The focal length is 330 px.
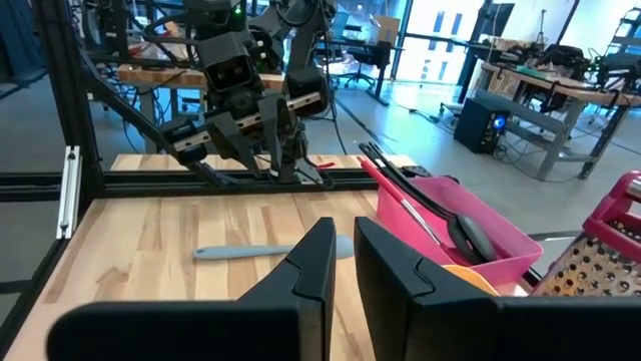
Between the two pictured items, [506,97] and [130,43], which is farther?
[506,97]

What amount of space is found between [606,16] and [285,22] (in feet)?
15.020

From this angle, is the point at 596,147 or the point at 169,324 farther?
the point at 596,147

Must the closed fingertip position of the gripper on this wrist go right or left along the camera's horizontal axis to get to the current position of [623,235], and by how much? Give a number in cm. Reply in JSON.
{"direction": "right", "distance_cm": 30.4}

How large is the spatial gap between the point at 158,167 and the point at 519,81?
3.845 m

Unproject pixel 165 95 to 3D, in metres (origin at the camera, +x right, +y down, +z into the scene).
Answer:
(-1.143, -0.616, 2.441)

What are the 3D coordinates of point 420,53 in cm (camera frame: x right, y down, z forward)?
(155.6, -188.6, 493.8)

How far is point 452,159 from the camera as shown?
3.146m

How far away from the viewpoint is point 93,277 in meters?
0.445

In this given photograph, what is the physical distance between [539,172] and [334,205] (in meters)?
3.101

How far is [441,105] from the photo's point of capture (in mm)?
4448

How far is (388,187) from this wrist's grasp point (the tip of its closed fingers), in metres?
0.505

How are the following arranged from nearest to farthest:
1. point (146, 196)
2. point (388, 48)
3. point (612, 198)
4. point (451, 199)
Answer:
point (612, 198), point (146, 196), point (451, 199), point (388, 48)

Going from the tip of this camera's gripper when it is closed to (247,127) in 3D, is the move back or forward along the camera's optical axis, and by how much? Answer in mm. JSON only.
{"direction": "forward", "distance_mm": 251}

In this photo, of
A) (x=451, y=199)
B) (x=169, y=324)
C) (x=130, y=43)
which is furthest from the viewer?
(x=130, y=43)

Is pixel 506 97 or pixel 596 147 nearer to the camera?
pixel 596 147

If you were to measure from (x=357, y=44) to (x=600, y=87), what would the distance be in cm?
278.2

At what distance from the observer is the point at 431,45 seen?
16.051ft

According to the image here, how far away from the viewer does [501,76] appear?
3510 mm

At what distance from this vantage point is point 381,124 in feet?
12.477

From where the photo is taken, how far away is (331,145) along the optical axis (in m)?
2.991

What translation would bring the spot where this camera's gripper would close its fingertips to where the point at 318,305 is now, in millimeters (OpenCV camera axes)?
(-10, 3, -53)

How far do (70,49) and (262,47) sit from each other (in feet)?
1.003

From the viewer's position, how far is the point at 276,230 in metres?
0.590

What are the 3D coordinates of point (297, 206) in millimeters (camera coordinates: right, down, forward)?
(-40, 57, 664)

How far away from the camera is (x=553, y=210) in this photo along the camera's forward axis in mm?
2498

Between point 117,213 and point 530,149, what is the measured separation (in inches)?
157.52
